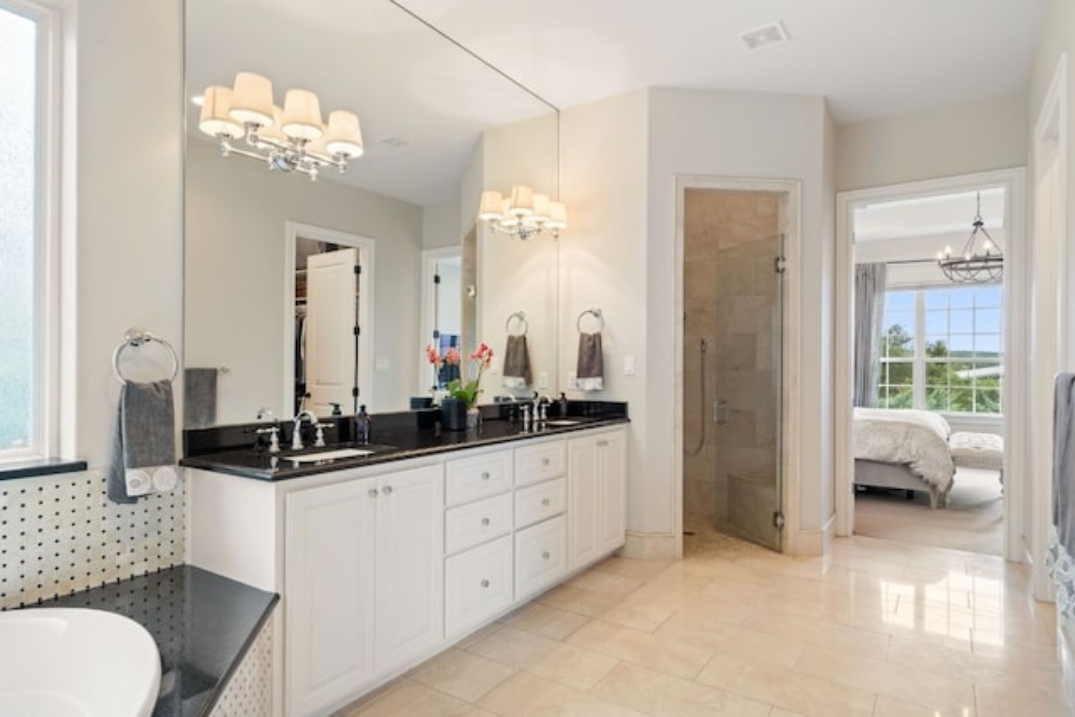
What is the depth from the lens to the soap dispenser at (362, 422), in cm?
272.7
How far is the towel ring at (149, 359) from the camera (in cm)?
201.4
